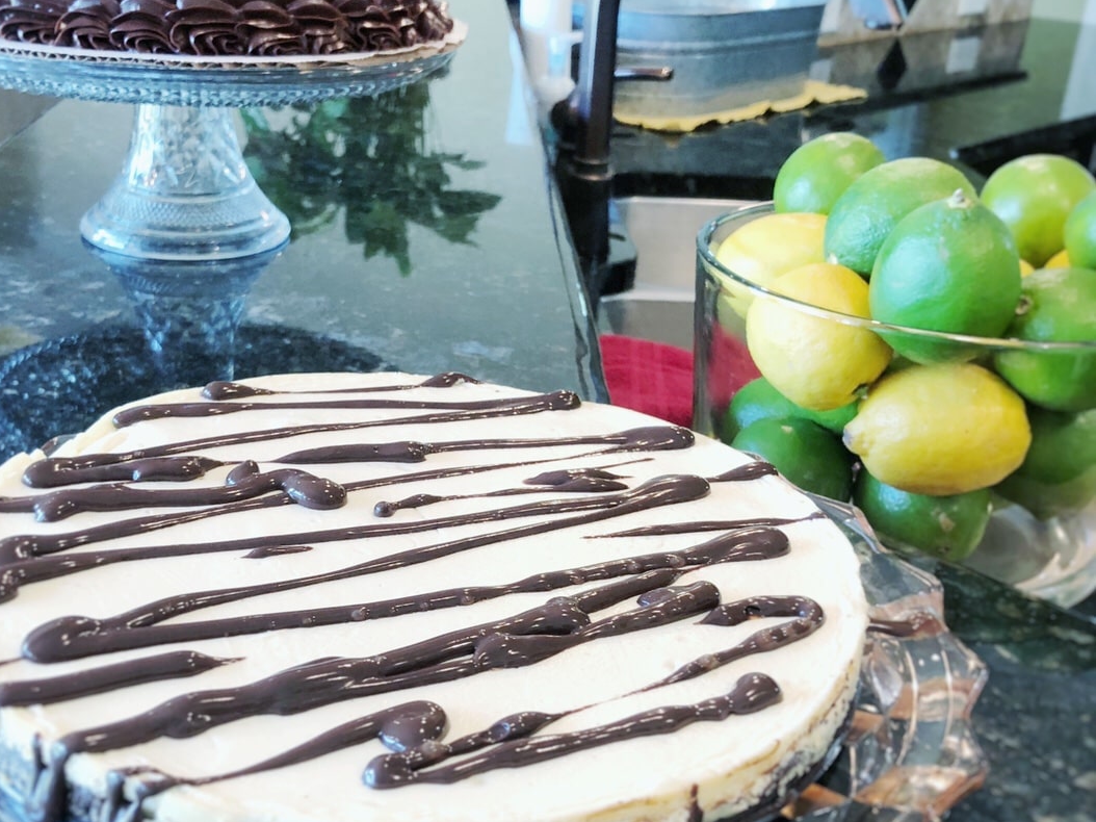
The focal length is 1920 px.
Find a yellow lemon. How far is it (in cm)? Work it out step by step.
Location: (940, 431)
Endpoints: (845, 434), (1027, 426)
Size in the image = √((1027 - 845)² + (434 - 426)²) = 182 px
Real size ≈ 7.1 cm
Distance from the camera = focal length · real size / size in the image = 1920 · 7.1 / 182 = 74.9 cm
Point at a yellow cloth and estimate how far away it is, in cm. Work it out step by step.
Location: (731, 111)
Endpoints: (616, 121), (865, 93)
Size in the image = √((865 - 616)² + (121 - 93)²) = 251 px
Real size ≈ 21.6 cm
Distance from the camera = focal length · real size / size in the image = 1920 · 21.6 / 251 = 165.2 cm
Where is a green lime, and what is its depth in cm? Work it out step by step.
Location: (946, 277)
Endpoints: (906, 357), (983, 205)
Size in the image = √((983 - 906)² + (357 - 205)²) = 170 px
Real size ≈ 6.4 cm
Distance from the camera = focal length · real size / size in the image = 1920 · 6.4 / 170 = 72.3 cm
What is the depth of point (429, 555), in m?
0.659
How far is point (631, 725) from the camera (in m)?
0.584
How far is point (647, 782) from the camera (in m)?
0.563
